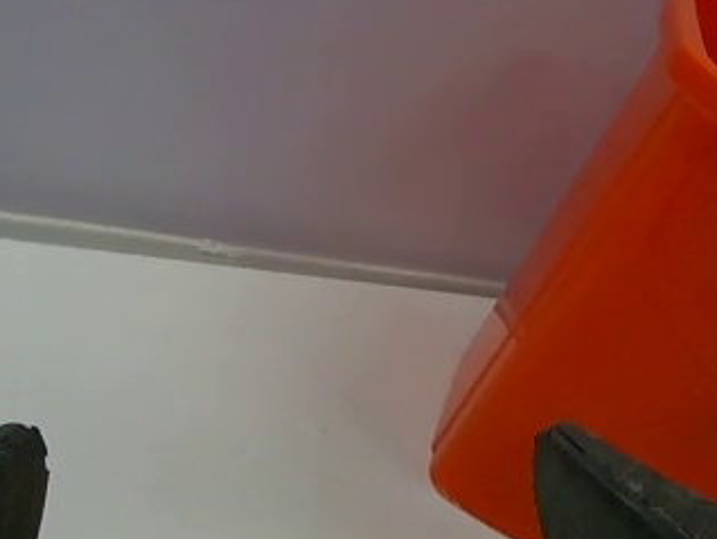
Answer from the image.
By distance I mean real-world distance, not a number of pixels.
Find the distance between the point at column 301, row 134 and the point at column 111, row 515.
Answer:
Approximately 38.1 centimetres
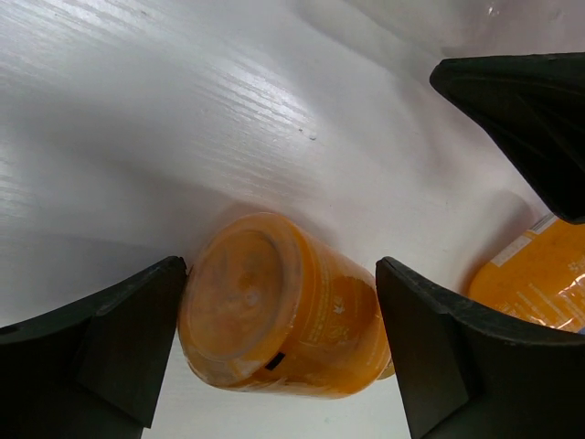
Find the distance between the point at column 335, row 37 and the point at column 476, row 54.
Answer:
Approximately 8.5 centimetres
